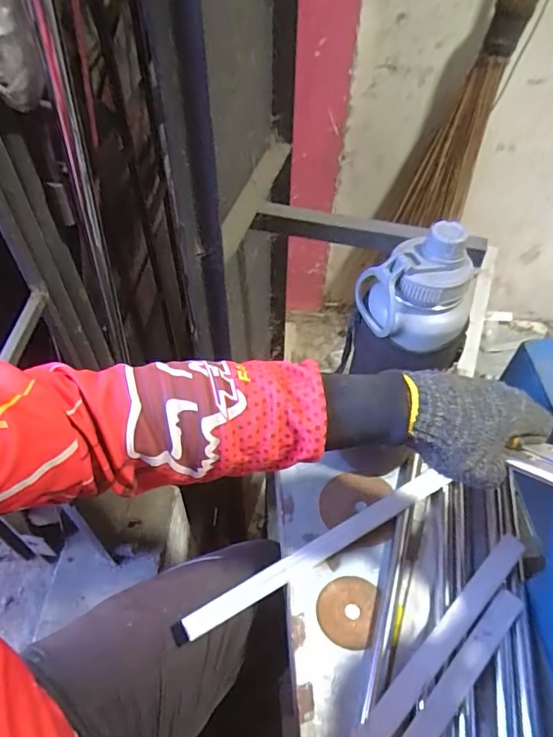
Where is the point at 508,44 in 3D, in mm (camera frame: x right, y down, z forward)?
(424, -577, 992)

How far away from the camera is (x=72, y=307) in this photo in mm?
522

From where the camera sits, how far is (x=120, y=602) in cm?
53.8

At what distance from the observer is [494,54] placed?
1006 mm

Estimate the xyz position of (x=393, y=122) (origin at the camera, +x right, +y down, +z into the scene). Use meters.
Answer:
(0.262, -0.534, 1.192)

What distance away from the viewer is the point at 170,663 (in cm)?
48.3

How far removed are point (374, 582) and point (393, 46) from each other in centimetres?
102.1

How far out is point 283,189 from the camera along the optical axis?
0.674m

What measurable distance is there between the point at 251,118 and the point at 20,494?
513 mm

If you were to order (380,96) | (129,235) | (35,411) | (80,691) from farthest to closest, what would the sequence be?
(380,96) > (129,235) > (80,691) > (35,411)

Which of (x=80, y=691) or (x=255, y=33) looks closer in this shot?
(x=80, y=691)

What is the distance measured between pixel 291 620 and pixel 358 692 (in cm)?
9.4

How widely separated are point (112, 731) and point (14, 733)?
171 mm

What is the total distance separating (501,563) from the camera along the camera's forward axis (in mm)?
488

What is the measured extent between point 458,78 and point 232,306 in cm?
83.0

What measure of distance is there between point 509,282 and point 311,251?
57.6 cm

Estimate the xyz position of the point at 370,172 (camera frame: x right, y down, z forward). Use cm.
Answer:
(22.8, -46.1, 128.1)

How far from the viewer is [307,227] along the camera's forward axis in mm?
620

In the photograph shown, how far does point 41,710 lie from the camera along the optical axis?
0.339 m

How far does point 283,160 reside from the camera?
0.711m

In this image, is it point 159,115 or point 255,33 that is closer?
point 255,33

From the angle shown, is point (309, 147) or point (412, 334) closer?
point (412, 334)

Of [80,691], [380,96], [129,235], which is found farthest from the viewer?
[380,96]
